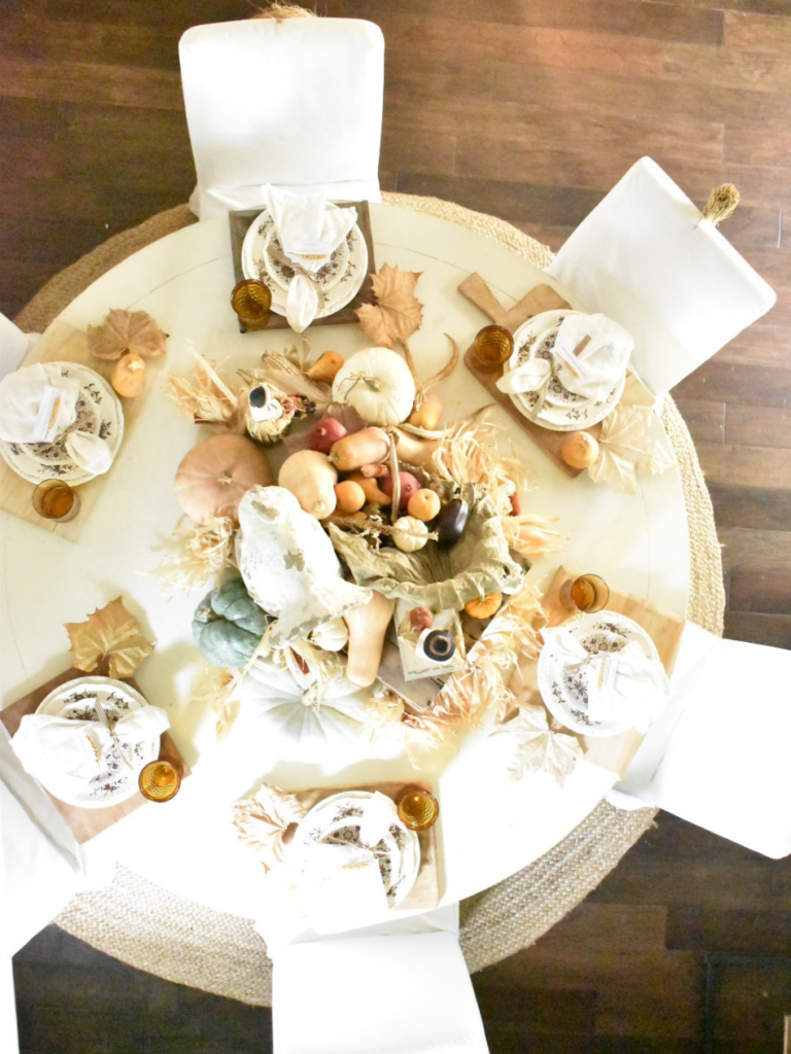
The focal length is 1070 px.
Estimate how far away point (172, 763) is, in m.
2.223
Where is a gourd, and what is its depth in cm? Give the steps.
Location: (219, 477)
Opposite edges: (180, 505), (259, 448)
Size in the image = sqrt((259 - 180)^2 + (505 - 448)^2) = 97 px
True size ≈ 18.9 cm
Distance = focal length * true size / size in the image = 1070 * 18.9 / 97 = 208.5 cm
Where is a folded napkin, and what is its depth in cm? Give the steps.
Location: (79, 744)
Opposite edges: (18, 757), (168, 726)
Size in the image = sqrt((168 - 18)^2 + (757 - 726)^2) = 153 px
True size ≈ 30.3 cm
Distance = focal length * true size / size in the image = 1070 * 30.3 / 153 = 211.9 cm
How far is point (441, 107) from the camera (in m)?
3.305
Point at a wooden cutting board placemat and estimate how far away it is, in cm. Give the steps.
Location: (655, 630)
Opposite edges: (603, 767), (611, 590)
Size in the image = sqrt((611 - 603)^2 + (767 - 590)^2) = 177 px
True size ≈ 37.8 cm
Distance = focal length * true size / size in the image = 1070 * 37.8 / 177 = 228.5 cm
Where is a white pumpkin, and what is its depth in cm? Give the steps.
Location: (301, 714)
Opposite edges: (239, 691), (364, 729)
Size in the image = sqrt((364 - 239)^2 + (729 - 691)^2) = 131 px
True size ≈ 26.7 cm
Distance = focal length * true size / size in the image = 1070 * 26.7 / 131 = 218.1 cm
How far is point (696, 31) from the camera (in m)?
3.419
